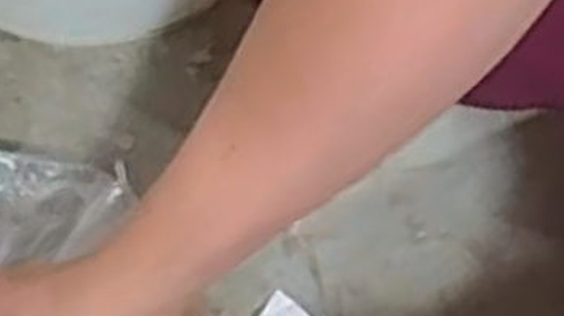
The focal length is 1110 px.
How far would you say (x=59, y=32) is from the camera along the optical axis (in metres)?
0.70

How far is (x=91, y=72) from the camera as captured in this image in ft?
2.35

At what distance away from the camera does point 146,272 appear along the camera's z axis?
444mm

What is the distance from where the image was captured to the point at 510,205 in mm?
677

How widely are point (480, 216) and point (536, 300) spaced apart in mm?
61

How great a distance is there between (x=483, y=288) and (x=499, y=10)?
32.0 centimetres

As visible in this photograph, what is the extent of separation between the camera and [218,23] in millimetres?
720

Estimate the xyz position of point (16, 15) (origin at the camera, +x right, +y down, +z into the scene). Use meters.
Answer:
(-0.164, -0.088, 0.684)

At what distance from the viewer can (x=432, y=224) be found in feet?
2.24

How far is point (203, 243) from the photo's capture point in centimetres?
43.4

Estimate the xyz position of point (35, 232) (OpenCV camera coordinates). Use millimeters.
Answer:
(-150, 45, 670)

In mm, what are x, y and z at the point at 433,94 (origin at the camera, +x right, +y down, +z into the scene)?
(54, -22, 402)

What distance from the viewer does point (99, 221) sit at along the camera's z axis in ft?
2.07

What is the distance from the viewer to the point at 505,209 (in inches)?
26.73
